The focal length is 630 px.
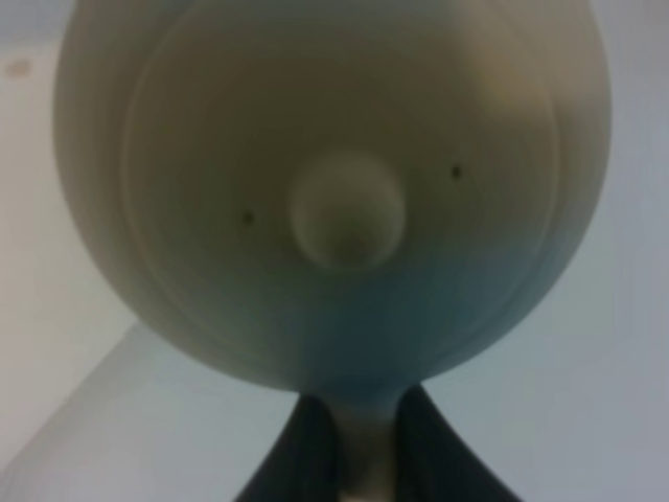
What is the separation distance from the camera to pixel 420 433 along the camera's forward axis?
9.6 cm

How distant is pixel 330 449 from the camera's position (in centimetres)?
9.7

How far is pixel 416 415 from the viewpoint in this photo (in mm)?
102

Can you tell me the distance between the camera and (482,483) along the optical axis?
0.272 ft

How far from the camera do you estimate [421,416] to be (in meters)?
0.102
